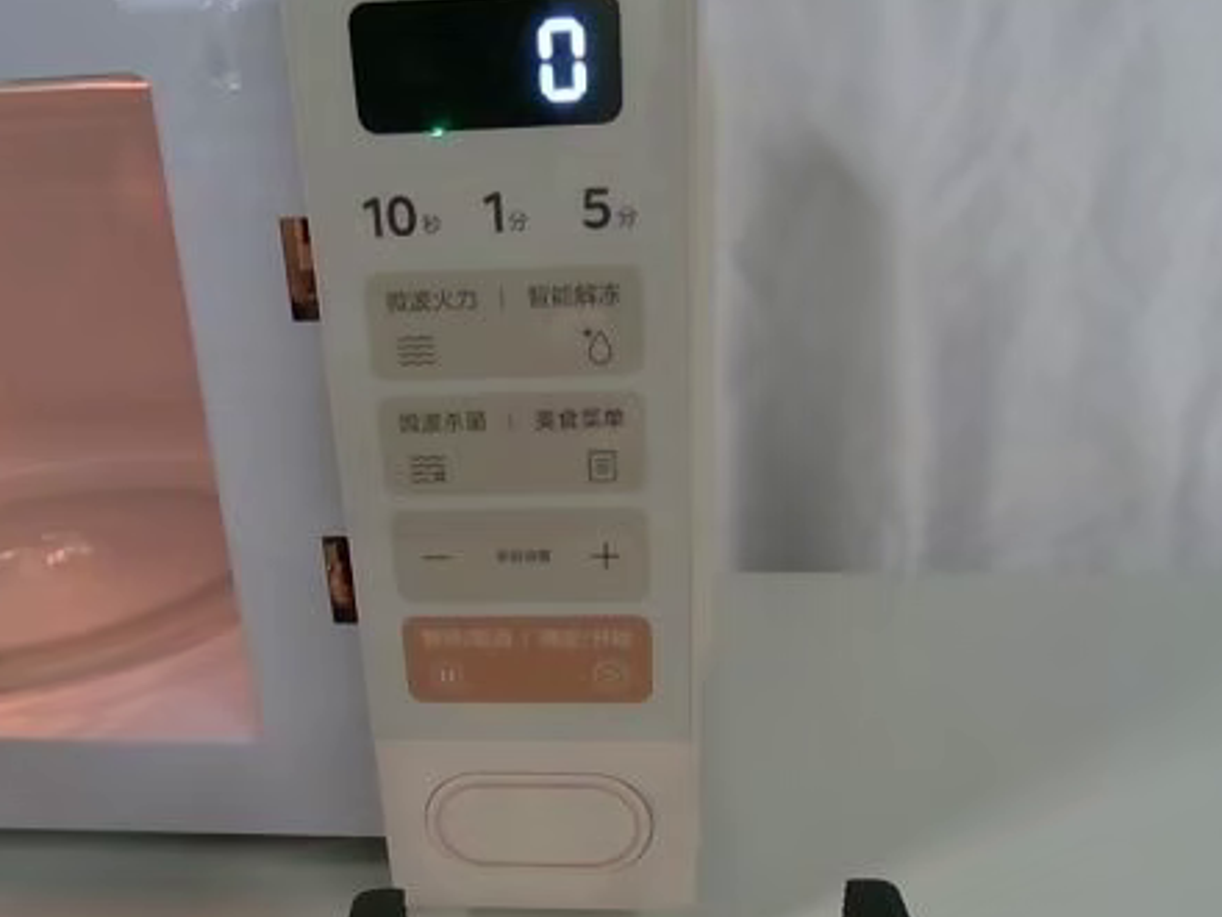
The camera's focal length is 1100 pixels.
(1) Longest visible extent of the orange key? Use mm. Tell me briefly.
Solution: It's about 58 mm long.
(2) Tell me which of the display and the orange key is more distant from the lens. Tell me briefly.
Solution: The farther one is the orange key.
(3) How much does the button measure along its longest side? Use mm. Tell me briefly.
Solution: Roughly 57 mm.
